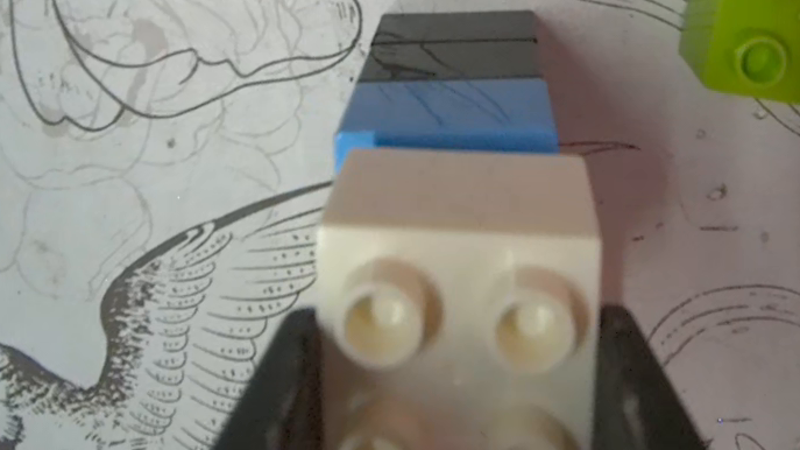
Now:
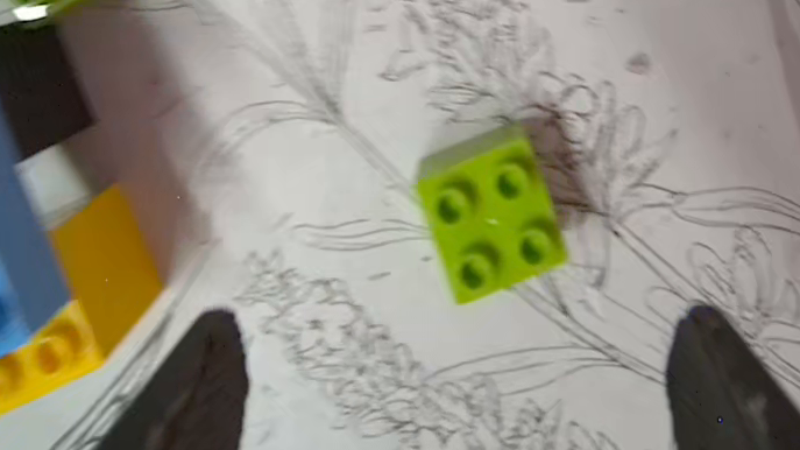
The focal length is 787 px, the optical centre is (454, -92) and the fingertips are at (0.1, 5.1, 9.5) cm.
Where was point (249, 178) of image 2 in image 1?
[739, 357]
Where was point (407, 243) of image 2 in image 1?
out of view
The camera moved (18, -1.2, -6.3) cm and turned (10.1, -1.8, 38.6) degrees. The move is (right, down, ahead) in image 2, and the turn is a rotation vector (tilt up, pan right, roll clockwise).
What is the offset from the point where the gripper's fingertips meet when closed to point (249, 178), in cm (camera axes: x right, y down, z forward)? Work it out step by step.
In image 1: (739, 357)
Lens distortion: small
Without the rotation = (739, 357) rotated by (-10.1, 1.8, -38.6) degrees = (1087, 228)
Parallax in x = 1087 - 249 = 838 px
Pixels from centre = 1087 - 454 = 633 px
Depth = (focal length · move right - pixels from centre · move ahead) / parallax = (787 · 18 - 633 · (-6.3)) / 838 = (14166 - (-3987.9)) / 838 = 18153.9 / 838 = 21.7 cm
Right of the camera ≈ -5.6 cm
Down from the camera ≈ 7.0 cm
From the fingertips = (right, down, depth) - fingertips = (-5.6, 7.0, 21.7) - (0.1, 5.1, 9.5) = (-5.7, 1.9, 12.2) cm
Between the fingers? no
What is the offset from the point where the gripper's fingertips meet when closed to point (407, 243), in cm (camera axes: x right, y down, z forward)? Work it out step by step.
In image 1: out of view, so can't triangulate
Estimated depth ≈ 22.1 cm
Right of the camera ≈ -1.3 cm
Down from the camera ≈ 8.8 cm
From the fingertips = (right, down, depth) - fingertips = (-1.3, 8.8, 22.1) - (0.1, 5.1, 9.5) = (-1.4, 3.7, 12.6) cm
Between the fingers? no
